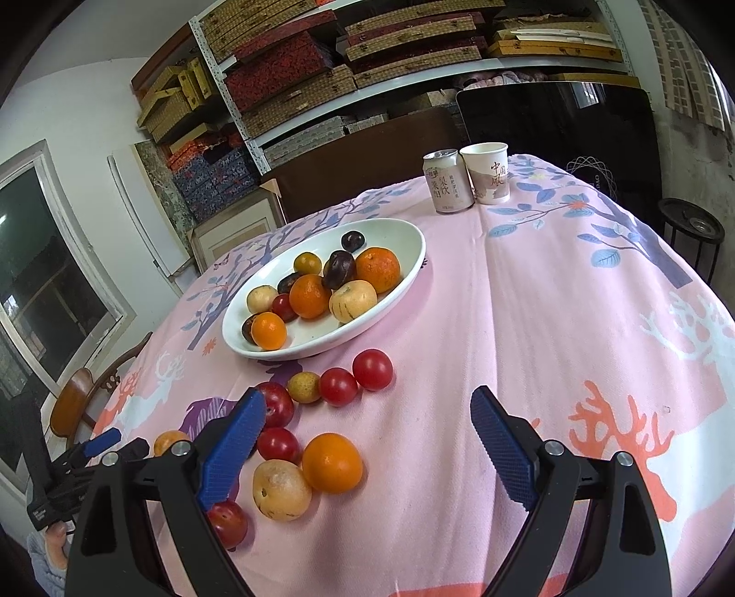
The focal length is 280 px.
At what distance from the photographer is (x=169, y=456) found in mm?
60

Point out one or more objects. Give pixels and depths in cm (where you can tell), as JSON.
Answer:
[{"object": "paper cup", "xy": [489, 172], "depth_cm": 33.2}, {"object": "pale yellow fruit", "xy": [281, 489], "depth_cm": 13.7}, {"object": "white oval bowl", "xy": [414, 259]}, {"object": "red plum", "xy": [278, 406], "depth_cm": 19.6}, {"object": "drink can", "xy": [448, 181], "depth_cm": 36.2}, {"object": "wooden chair", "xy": [78, 404]}]

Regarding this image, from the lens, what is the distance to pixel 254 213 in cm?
121.8

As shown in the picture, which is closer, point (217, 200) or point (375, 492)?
point (375, 492)

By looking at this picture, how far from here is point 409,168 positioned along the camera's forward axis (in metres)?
1.050

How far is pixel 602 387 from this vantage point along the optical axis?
0.415 ft

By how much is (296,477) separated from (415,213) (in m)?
0.412

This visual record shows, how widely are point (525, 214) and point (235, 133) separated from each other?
1585mm

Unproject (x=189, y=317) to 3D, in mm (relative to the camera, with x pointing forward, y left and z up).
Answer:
(480, 355, -8)

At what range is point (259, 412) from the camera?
106 mm

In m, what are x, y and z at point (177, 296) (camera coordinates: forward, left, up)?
(1.322, 1.071, 0.096)

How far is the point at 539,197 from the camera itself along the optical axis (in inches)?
12.69

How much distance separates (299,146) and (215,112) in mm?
701

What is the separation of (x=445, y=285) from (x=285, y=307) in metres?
0.170

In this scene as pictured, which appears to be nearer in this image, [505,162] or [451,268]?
[451,268]

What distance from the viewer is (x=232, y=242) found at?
51.54 inches

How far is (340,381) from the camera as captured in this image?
0.642 feet

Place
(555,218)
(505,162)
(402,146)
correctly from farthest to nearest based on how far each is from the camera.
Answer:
(402,146)
(505,162)
(555,218)
